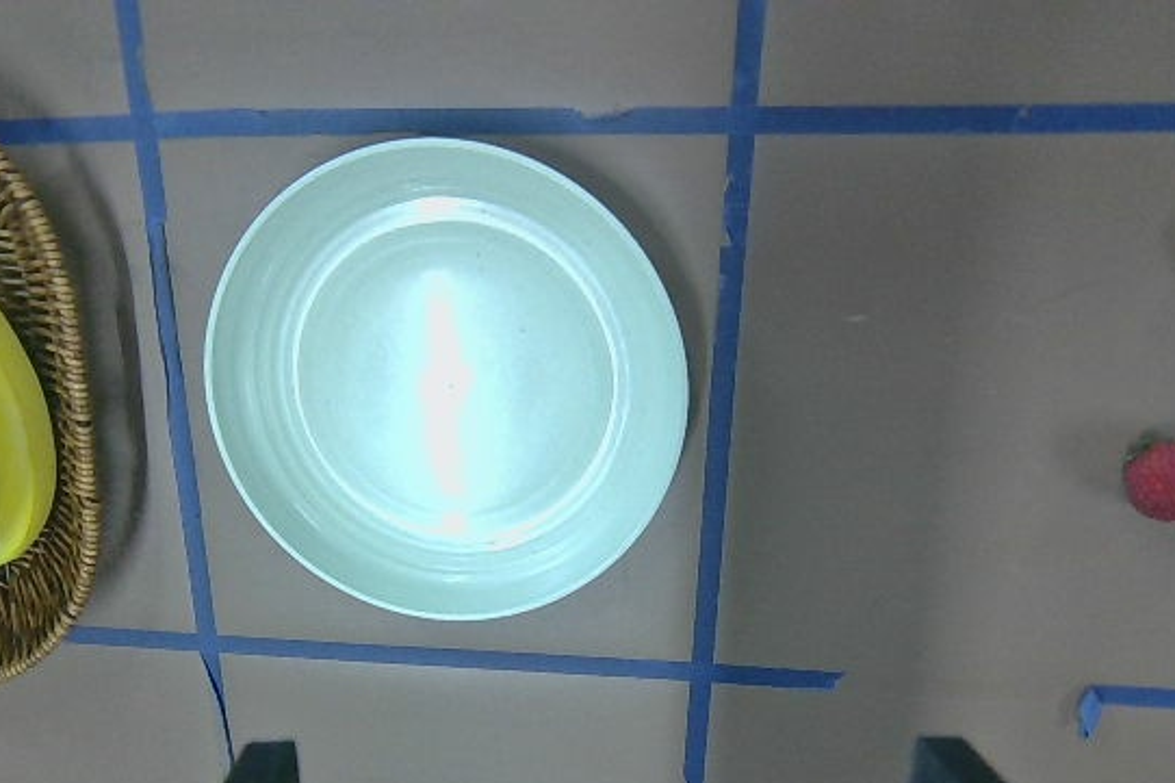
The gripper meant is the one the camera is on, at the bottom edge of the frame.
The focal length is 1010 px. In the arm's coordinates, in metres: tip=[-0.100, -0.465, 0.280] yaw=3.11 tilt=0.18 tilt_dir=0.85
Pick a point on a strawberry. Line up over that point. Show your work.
Strawberry: at (1165, 471)
Going straight down, the gripper lands at: (643, 393)
Gap right in the image: about 0.199 m
Gap up in the image: about -0.028 m
Image right, in the arm's axes = (cos(yaw), sin(yaw)) = (cos(3.11), sin(3.11)) = (-1.000, 0.032)
Image up, in the arm's axes = (-sin(yaw), cos(yaw)) = (-0.032, -1.000)
Move = gap right * image right + gap up * image up = 0.199 * (-1.000, 0.032) + (-0.028) * (-0.032, -1.000) = (-0.198, 0.034) m
Goal = tip + move = (-0.100, -0.465) + (-0.198, 0.034) = (-0.298, -0.431) m
Length of the move = sqrt((-0.198)^2 + 0.034^2) = 0.201 m
Lined up already (within 0.02 m)? 0.201 >= 0.02, so no
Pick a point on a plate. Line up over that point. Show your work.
Plate: at (447, 356)
Going straight down, the gripper lands at: (643, 393)
Gap right in the image: about -0.080 m
Gap up in the image: about 0.012 m
Image right, in the arm's axes = (cos(yaw), sin(yaw)) = (cos(3.11), sin(3.11)) = (-1.000, 0.032)
Image up, in the arm's axes = (-sin(yaw), cos(yaw)) = (-0.032, -1.000)
Move = gap right * image right + gap up * image up = -0.080 * (-1.000, 0.032) + 0.012 * (-0.032, -1.000) = (0.080, -0.015) m
Goal = tip + move = (-0.100, -0.465) + (0.080, -0.015) = (-0.020, -0.480) m
Length of the move = sqrt(0.080^2 + (-0.015)^2) = 0.081 m
Lined up already (within 0.02 m)? 0.081 >= 0.02, so no
